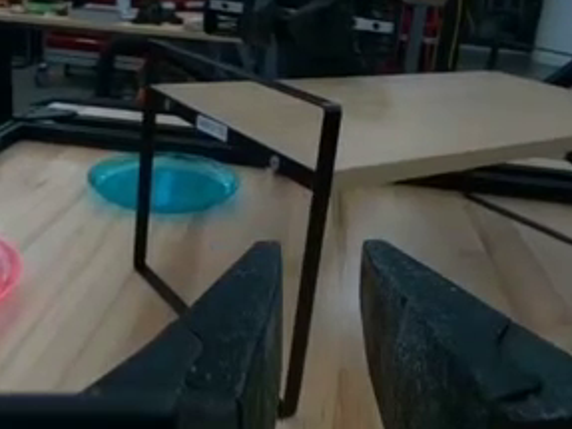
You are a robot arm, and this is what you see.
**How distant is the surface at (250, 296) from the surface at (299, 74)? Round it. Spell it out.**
Twenty inches

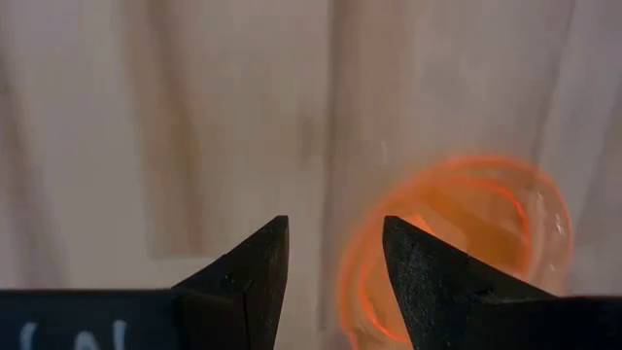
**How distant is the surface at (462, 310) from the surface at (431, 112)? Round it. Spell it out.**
Six inches

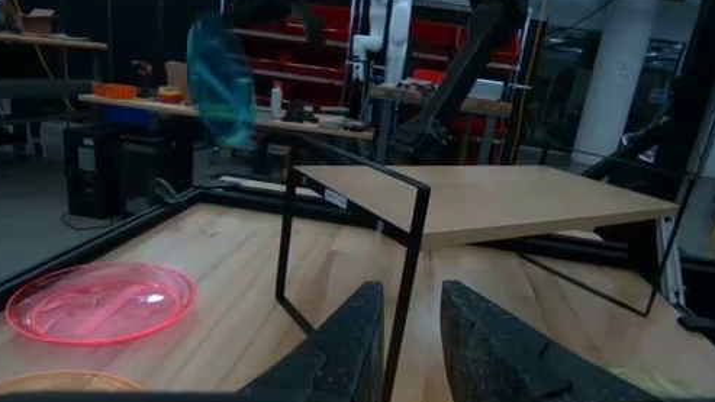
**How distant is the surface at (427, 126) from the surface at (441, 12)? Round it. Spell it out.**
One hundred thirty-one inches

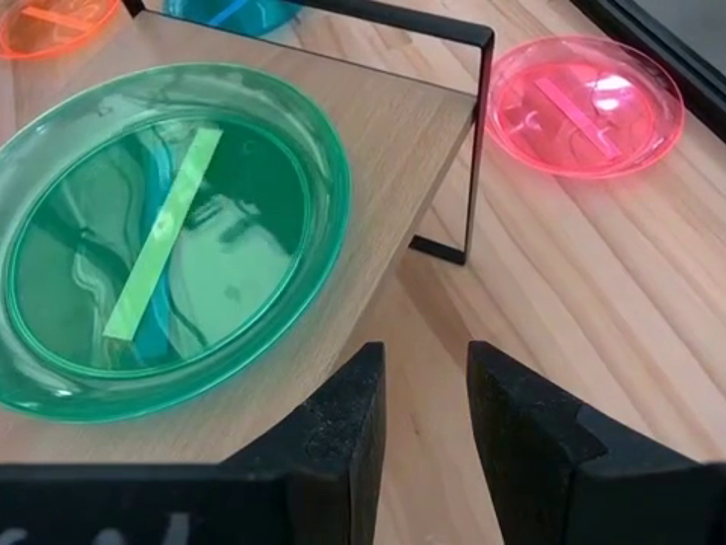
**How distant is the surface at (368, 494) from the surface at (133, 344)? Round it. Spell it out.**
Five inches

